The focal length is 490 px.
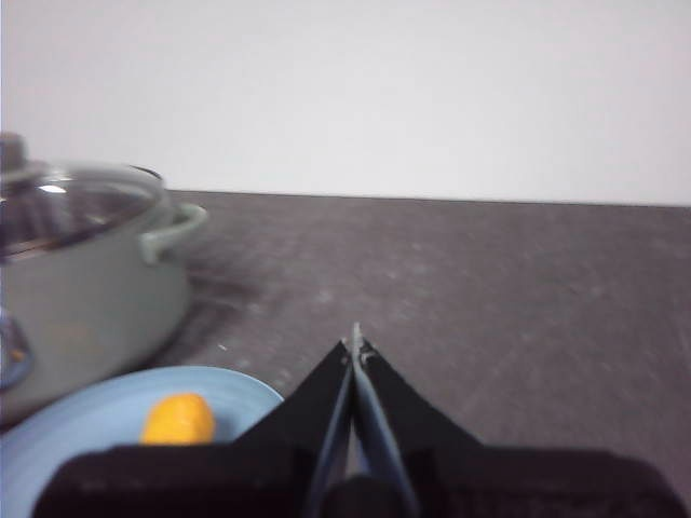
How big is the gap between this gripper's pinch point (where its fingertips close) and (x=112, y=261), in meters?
0.27

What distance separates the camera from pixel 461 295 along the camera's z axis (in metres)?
0.50

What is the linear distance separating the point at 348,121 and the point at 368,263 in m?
0.29

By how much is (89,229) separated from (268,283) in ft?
0.75

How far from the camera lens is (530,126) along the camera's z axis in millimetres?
698

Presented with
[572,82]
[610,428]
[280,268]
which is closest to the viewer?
[610,428]

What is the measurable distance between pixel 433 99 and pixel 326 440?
69.2 centimetres

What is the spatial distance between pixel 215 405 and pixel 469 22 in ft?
1.91

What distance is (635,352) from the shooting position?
1.318ft

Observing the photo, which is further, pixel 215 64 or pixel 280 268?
pixel 215 64

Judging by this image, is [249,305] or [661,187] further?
[661,187]

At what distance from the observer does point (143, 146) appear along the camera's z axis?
33.86 inches

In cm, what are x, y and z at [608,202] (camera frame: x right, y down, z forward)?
(37.4, -8.1, 72.0)

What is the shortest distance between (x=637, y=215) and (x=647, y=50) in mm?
215

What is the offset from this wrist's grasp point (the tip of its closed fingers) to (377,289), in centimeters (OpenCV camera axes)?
(2.5, 0.9, 38.5)

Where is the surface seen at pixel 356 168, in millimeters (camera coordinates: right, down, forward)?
(4, -144, 787)

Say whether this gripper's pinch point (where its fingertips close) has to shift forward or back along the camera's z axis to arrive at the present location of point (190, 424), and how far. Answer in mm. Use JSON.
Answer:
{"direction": "forward", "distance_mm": 165}

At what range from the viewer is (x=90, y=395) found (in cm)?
34.9

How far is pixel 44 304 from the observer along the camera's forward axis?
317 millimetres

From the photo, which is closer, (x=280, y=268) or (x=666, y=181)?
(x=280, y=268)

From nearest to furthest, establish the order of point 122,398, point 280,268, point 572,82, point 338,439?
point 338,439, point 122,398, point 280,268, point 572,82

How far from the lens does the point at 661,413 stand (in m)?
0.34

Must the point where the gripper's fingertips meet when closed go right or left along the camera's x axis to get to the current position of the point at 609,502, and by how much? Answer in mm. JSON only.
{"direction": "right", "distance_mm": 28}

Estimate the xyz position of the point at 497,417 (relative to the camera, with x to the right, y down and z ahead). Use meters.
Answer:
(0.101, 0.113, 0.344)

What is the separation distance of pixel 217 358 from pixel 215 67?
528mm

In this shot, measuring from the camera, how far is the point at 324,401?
0.307ft

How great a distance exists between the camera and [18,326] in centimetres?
31.0
